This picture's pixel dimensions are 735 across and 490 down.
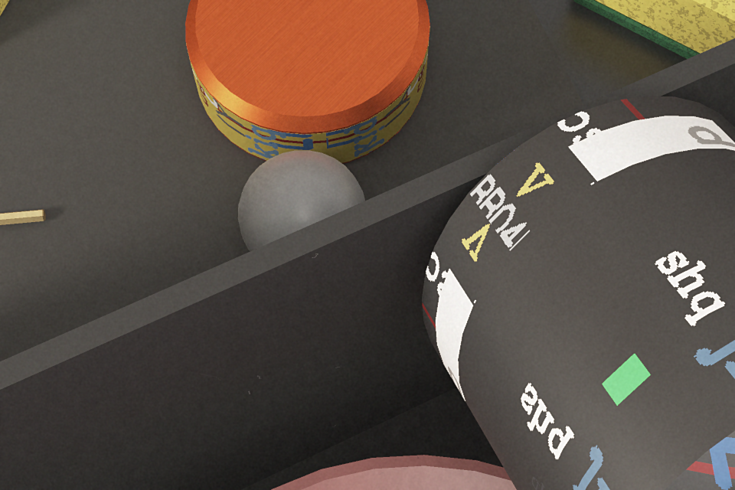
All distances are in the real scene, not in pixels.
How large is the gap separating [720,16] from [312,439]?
0.20 meters

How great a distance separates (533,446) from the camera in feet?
0.70

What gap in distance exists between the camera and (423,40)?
416mm

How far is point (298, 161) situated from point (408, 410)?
0.292 ft

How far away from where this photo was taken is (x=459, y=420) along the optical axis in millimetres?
396

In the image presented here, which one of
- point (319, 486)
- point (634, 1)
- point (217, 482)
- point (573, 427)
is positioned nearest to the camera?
point (573, 427)

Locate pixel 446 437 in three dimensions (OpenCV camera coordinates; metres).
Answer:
(0.026, 0.063, 0.394)

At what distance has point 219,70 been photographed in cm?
40.9

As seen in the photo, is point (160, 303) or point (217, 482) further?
point (217, 482)

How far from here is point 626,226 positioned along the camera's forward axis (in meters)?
0.21

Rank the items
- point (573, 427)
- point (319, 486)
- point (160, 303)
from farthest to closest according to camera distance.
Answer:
point (319, 486) → point (160, 303) → point (573, 427)

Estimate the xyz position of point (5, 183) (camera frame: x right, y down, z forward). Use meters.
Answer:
(-0.129, -0.022, 0.431)

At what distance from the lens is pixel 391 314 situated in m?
0.30

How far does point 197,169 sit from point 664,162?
0.788ft

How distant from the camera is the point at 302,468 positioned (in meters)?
0.39

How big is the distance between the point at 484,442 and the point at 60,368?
192 millimetres

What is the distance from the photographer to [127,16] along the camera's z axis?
0.46 metres

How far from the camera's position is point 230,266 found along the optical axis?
0.779ft

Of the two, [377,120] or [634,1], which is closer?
[377,120]

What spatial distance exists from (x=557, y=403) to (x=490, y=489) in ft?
0.33

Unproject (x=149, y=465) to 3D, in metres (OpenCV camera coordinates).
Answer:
(-0.057, 0.058, 0.317)

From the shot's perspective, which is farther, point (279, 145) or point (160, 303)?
point (279, 145)

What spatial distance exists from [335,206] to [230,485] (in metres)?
0.09
